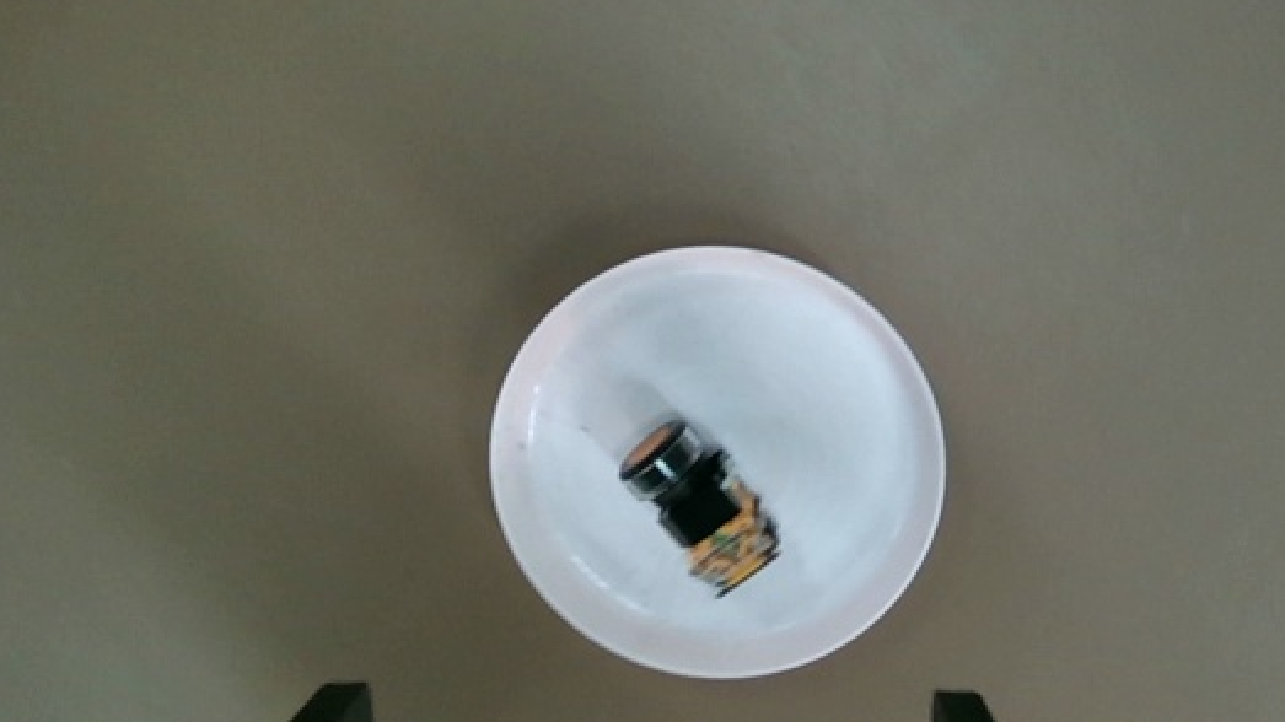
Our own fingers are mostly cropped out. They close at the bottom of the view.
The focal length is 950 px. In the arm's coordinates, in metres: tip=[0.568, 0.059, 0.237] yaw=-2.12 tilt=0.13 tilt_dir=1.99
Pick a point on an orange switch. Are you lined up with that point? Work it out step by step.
Orange switch: pixel (691, 504)
Where the gripper would land: (733, 387)
Gap right in the image ≈ -0.015 m
Gap up in the image ≈ -0.040 m
Image right, in the arm's axes = (cos(yaw), sin(yaw)) = (cos(-2.12), sin(-2.12)) = (-0.522, -0.853)
Image up, in the arm's axes = (-sin(yaw), cos(yaw)) = (0.853, -0.522)
Move = gap right · image right + gap up · image up = -0.015 · (-0.522, -0.853) + (-0.040) · (0.853, -0.522) = (-0.026, 0.034) m
New position = tip + move = (0.568, 0.059) + (-0.026, 0.034) = (0.542, 0.093) m
Distance to move = √((-0.026)² + 0.034²) = 0.043 m
Lined up (within 0.02 m)? 0.043 ≥ 0.02, so no
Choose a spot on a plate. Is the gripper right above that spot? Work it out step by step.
Plate: pixel (853, 403)
Where the gripper would land: (733, 387)
Gap right in the image ≈ 0.049 m
Gap up in the image ≈ -0.005 m
Image right, in the arm's axes = (cos(yaw), sin(yaw)) = (cos(-2.12), sin(-2.12)) = (-0.522, -0.853)
Image up, in the arm's axes = (-sin(yaw), cos(yaw)) = (0.853, -0.522)
Move = gap right · image right + gap up · image up = 0.049 · (-0.522, -0.853) + (-0.005) · (0.853, -0.522) = (-0.030, -0.039) m
New position = tip + move = (0.568, 0.059) + (-0.030, -0.039) = (0.538, 0.020) m
Distance to move = √((-0.030)² + (-0.039)²) = 0.049 m
Lined up (within 0.02 m)? 0.049 ≥ 0.02, so no
